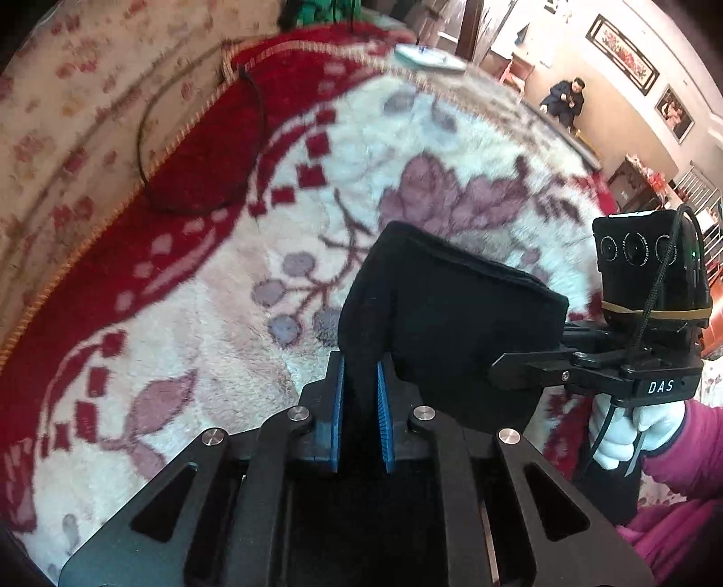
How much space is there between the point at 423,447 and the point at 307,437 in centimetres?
3.2

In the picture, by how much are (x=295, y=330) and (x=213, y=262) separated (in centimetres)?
8.3

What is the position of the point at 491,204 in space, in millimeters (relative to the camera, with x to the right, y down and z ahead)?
(113, -76, 206)

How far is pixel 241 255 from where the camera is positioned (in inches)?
7.62

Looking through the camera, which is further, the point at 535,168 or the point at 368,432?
the point at 535,168

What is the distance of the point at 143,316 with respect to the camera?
148 millimetres

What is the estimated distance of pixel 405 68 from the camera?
9.04 inches

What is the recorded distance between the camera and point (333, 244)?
0.220m

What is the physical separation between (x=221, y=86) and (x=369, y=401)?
13.16 inches

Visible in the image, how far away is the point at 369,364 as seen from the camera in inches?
4.25

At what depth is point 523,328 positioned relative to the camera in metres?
0.120

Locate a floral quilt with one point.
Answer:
(59,113)

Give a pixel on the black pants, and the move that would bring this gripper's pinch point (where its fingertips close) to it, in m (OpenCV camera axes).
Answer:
[452,312], offset (0.042, -0.027, -0.012)

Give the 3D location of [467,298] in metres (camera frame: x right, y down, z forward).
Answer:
(0.050, 0.001, 0.120)

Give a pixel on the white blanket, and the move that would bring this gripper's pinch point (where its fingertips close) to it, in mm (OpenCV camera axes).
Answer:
[181, 352], offset (-105, 0, 9)

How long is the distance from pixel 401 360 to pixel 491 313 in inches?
1.88

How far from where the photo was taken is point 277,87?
0.209 meters

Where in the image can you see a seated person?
(565, 97)

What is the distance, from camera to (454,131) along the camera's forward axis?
0.673ft

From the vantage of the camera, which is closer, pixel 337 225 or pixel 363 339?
pixel 363 339

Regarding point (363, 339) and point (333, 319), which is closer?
point (363, 339)
